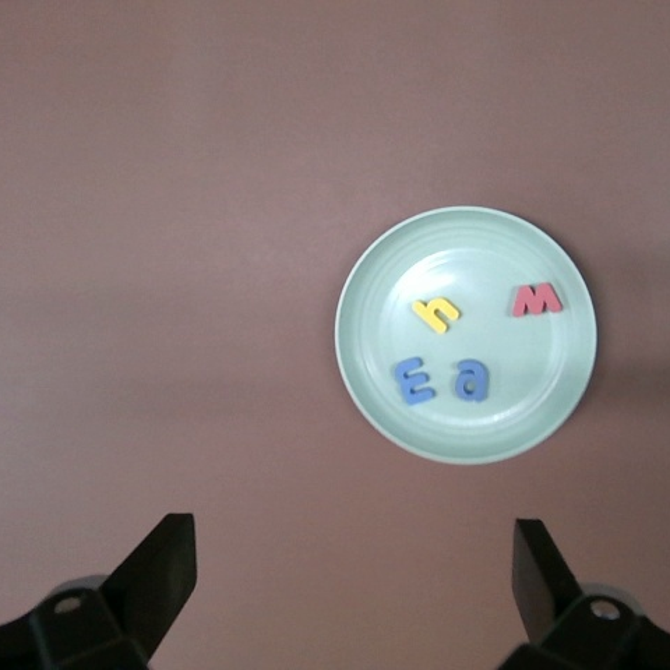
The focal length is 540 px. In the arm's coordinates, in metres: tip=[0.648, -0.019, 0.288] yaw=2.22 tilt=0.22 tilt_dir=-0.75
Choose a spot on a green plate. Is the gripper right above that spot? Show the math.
Green plate: pixel (553, 406)
Spot straight below the gripper: (454, 372)
Error right in the image ≈ 0.077 m
Error up in the image ≈ -0.022 m
Image right, in the arm's axes = (cos(yaw), sin(yaw)) = (cos(2.22), sin(2.22)) = (-0.605, 0.797)
Image up, in the arm's axes = (-sin(yaw), cos(yaw)) = (-0.797, -0.605)
Move = error right × image right + error up × image up = 0.077 × (-0.605, 0.797) + (-0.022) × (-0.797, -0.605) = (-0.029, 0.075) m
New position = tip + move = (0.648, -0.019) + (-0.029, 0.075) = (0.619, 0.056) m
Distance to move = √((-0.029)² + 0.075²) = 0.080 m
Lined up (within 0.02 m)? 0.080 ≥ 0.02, so no
